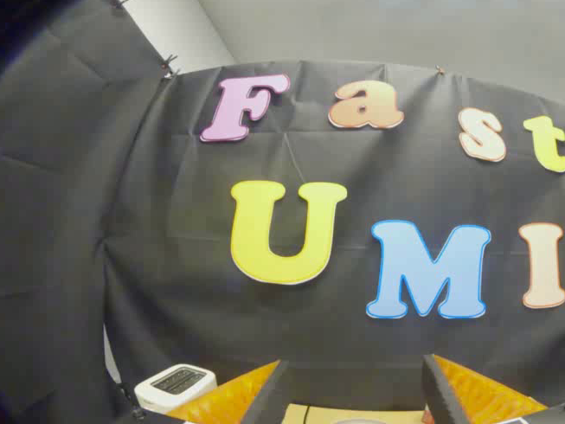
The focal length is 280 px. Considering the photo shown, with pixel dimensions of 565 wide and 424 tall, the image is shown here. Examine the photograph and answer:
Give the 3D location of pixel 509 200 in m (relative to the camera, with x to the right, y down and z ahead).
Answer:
(0.682, -0.062, 0.638)

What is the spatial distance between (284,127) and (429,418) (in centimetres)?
105.5

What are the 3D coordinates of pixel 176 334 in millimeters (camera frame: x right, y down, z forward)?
(-379, 439, 798)

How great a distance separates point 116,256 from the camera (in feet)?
2.973

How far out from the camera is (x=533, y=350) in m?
0.475

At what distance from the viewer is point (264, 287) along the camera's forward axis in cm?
76.0

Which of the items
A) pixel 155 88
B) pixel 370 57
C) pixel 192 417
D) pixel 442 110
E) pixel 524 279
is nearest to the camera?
pixel 192 417

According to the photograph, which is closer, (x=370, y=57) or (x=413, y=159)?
(x=413, y=159)

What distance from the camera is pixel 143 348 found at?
0.819 metres

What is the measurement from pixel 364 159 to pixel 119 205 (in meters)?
0.900

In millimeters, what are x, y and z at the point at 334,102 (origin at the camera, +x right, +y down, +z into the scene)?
(151, -415, 843)

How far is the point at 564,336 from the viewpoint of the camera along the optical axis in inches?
17.44

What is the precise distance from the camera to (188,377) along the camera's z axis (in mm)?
573

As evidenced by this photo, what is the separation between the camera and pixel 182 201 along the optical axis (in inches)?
34.45

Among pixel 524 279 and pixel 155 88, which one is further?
pixel 155 88

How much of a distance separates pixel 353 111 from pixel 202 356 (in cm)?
102.0

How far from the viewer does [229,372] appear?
0.738m

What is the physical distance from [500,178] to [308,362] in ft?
2.892

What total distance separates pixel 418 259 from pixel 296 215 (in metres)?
0.371

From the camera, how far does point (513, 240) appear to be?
60.5 centimetres

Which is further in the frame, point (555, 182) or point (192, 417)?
point (555, 182)

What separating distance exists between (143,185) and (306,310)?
75.0cm

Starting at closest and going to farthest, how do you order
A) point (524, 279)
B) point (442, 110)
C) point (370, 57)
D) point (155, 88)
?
point (524, 279), point (442, 110), point (155, 88), point (370, 57)
